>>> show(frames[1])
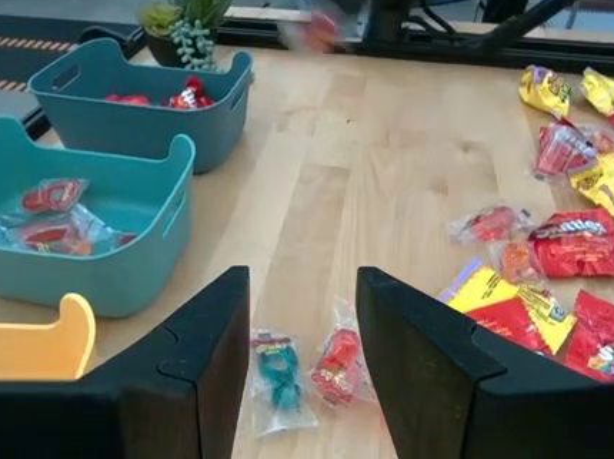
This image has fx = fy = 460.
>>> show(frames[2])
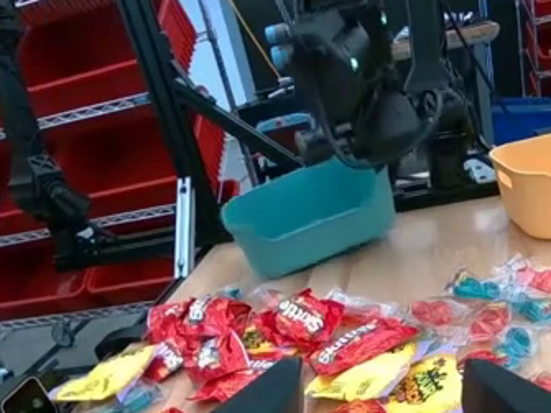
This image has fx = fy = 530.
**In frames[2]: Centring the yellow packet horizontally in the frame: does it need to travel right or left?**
right

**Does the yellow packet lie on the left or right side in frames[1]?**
right

